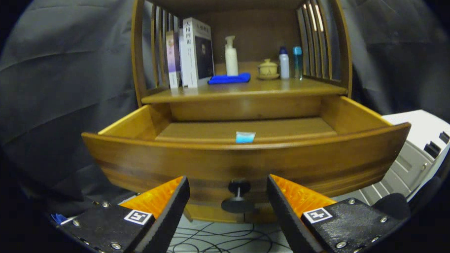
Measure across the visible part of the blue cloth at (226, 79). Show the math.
Real size ≈ 14.5 cm
Endpoints: (208, 81), (250, 77)
Size in the image = √((250 - 208)² + (81 - 77)²) = 42 px
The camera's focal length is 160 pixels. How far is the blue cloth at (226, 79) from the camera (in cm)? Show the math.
Depth = focal length × real size / size in the image = 160 × 14.5 / 42 = 55.2 cm
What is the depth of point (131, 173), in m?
0.203
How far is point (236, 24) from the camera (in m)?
0.600
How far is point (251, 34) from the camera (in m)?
0.609
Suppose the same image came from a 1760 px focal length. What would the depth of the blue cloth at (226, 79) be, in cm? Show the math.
Depth = focal length × real size / size in the image = 1760 × 14.5 / 42 = 607.6 cm
